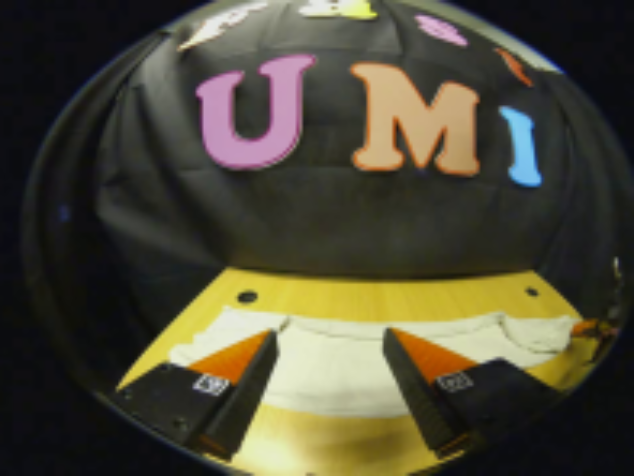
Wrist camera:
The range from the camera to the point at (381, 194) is 17.4 inches.
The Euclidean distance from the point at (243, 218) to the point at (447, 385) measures 21.2 inches.
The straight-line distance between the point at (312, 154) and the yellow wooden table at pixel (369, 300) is 15.8 inches.
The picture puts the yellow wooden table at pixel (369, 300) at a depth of 18.8 inches.
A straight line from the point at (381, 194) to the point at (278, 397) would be 19.0 inches long.
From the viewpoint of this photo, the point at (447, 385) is 2.2 inches away.
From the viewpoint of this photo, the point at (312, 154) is 16.4 inches away.
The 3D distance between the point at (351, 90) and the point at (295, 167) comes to 9.2 inches.
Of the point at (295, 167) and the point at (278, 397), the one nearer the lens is the point at (278, 397).
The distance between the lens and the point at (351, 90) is 13.0 inches.
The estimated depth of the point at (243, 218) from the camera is 20.4 inches.
